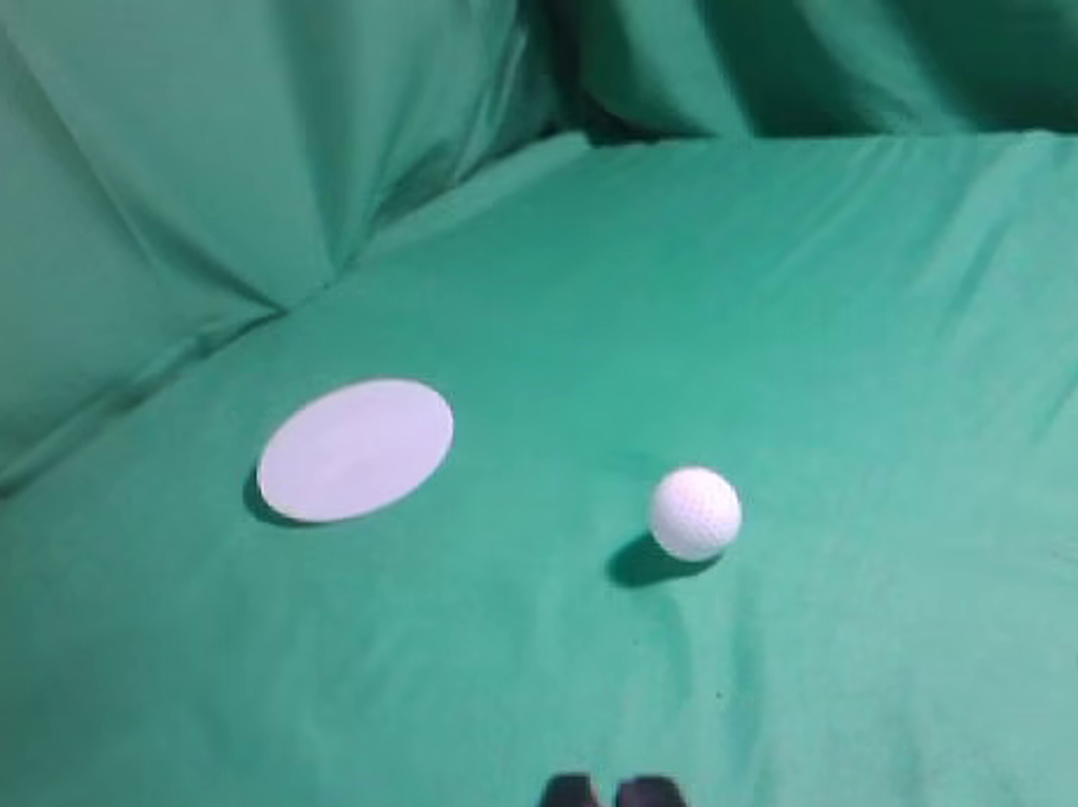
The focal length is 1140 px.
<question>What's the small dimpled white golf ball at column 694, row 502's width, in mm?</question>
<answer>39</answer>
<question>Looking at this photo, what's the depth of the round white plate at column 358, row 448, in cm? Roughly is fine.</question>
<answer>69</answer>
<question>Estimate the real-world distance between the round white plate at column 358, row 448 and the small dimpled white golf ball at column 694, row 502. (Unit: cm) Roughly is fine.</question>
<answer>27</answer>
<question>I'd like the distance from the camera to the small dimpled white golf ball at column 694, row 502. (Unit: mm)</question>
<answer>497</answer>
